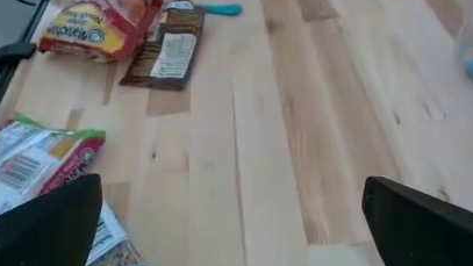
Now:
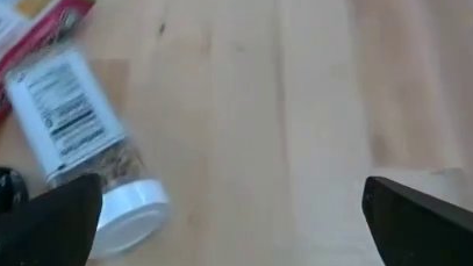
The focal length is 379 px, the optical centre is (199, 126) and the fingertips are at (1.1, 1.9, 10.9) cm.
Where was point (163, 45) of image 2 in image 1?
[154, 169]
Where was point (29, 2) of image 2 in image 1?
[59, 147]
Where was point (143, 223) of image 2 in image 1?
out of view
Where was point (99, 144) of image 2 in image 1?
[108, 245]
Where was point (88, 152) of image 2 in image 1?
[101, 251]
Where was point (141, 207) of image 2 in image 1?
out of view
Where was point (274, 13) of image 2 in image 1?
[233, 136]
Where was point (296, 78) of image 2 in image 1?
[250, 184]
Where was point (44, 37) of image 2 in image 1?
[69, 171]
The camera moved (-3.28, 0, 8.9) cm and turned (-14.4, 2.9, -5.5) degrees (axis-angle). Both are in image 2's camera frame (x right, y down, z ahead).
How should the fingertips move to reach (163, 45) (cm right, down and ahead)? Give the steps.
In image 1: (154, 169)
Lens distortion: small
With the camera's turn undone = (154, 169) rotated by (14.4, -2.9, 5.5) degrees = (135, 68)
Shift in x = 135 - 163 = -28 px
Pixels from centre = 135 - 199 = -64 px
Depth = (focal length * move right - pixels from centre * move ahead) / shift = (379 * (-3.28) - (-64) * 8.9) / (-28) = (-1243.12 - (-569.6)) / (-28) = -673.52 / (-28) = 24.1 cm
Right of the camera = (x - centre x) * depth / focal length = (163 - 199) * 24.1 / 379 = -2.3 cm
Down from the camera = (y - centre y) * depth / focal length = (45 - 126) * 24.1 / 379 = -5.2 cm
From the fingertips = (right, down, depth) - fingertips = (-2.3, -5.2, 24.1) - (1.1, 1.9, 10.9) = (-3.4, -7.1, 13.2) cm
Between the fingers? no
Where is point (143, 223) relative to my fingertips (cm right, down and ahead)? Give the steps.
In image 1: out of view, so can't triangulate
Estimated depth ≈ 17.1 cm
Right of the camera = (x - centre x) * depth / focal length = (143 - 199) * 17.1 / 379 = -2.5 cm
Down from the camera = (y - centre y) * depth / focal length = (223 - 126) * 17.1 / 379 = 4.4 cm
From the fingertips = (right, down, depth) - fingertips = (-2.5, 4.4, 17.1) - (1.1, 1.9, 10.9) = (-3.6, 2.5, 6.2) cm
Between the fingers? no
